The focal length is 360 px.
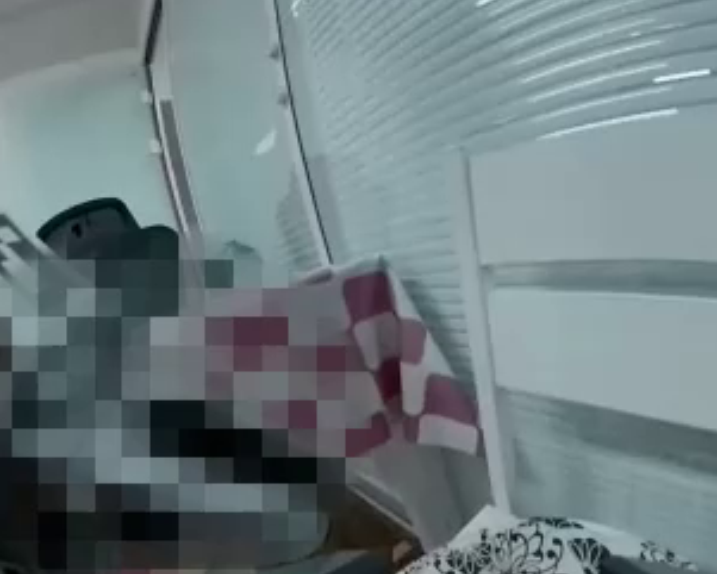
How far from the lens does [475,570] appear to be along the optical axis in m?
0.295

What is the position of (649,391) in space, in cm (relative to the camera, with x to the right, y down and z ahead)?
(22.3, 7.3, 20.9)

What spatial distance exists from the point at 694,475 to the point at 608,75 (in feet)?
1.445

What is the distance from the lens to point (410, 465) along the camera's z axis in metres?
0.646

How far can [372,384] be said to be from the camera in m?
0.539

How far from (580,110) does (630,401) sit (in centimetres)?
27.8

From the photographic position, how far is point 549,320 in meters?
0.288

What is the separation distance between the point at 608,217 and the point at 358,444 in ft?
1.482

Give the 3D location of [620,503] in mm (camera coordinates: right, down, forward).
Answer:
(341, 287, 334)

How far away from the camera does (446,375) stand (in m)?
0.494

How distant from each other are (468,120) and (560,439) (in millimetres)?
436

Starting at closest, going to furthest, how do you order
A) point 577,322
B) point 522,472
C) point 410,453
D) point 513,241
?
point 577,322 < point 513,241 < point 522,472 < point 410,453

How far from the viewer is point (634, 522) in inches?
12.39

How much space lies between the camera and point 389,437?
1.766ft

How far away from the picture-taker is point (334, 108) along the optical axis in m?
0.629

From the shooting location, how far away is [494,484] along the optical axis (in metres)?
0.376

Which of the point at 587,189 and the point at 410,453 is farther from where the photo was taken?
the point at 410,453

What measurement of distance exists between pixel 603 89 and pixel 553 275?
0.183 metres

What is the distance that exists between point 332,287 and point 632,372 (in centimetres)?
39.4

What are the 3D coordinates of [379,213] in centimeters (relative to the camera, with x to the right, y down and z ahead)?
(3.1, -11.8, 60.0)

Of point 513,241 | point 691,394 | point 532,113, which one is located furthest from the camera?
point 532,113

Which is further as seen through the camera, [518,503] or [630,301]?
[518,503]

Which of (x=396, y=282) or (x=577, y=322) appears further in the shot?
(x=396, y=282)
